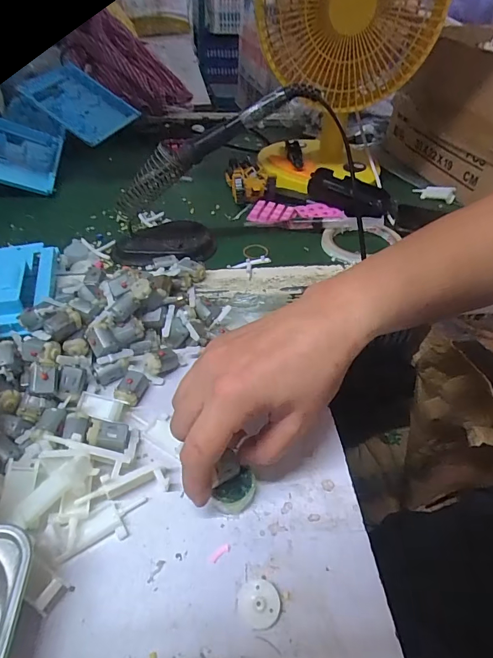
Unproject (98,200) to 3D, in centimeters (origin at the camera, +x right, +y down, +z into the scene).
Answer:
(-20.9, -18.1, 56.2)

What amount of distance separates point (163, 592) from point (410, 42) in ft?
1.98

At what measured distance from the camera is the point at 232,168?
0.61 m

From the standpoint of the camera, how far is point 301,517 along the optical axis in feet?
0.86

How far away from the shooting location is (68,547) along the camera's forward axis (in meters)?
0.24

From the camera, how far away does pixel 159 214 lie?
515 millimetres

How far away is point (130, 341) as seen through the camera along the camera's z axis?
0.35m

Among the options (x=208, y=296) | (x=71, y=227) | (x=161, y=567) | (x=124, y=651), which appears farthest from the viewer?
(x=71, y=227)

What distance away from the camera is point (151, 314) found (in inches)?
14.10

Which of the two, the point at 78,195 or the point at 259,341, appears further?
the point at 78,195

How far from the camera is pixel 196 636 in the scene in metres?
0.22

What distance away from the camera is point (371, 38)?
46.6 centimetres

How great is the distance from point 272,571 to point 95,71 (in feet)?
2.75

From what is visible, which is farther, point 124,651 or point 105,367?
point 105,367

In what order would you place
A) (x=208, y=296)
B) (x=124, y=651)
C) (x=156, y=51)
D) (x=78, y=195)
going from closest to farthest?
(x=124, y=651) < (x=208, y=296) < (x=78, y=195) < (x=156, y=51)

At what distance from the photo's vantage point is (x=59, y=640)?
0.21m

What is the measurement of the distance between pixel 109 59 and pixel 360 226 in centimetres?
59.9

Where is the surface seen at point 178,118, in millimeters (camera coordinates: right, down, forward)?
(-136, -422, 798)

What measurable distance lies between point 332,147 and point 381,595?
633mm

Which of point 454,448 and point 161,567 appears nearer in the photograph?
point 161,567

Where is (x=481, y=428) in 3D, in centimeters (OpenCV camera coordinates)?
(31.2, 13.2, 52.9)

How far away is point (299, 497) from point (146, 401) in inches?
5.54

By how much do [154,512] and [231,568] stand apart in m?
0.06
